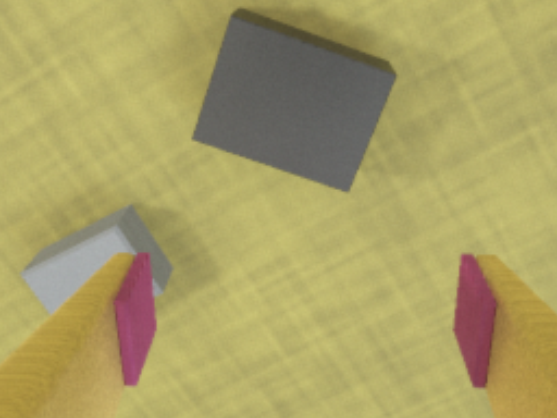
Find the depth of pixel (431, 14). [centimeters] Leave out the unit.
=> 19.9
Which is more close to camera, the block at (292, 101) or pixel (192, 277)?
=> block at (292, 101)
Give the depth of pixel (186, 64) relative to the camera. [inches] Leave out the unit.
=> 8.2
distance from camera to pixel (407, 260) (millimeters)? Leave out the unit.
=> 235
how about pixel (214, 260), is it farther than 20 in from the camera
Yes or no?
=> No.
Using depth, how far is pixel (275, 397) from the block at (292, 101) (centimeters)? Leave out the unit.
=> 13.0
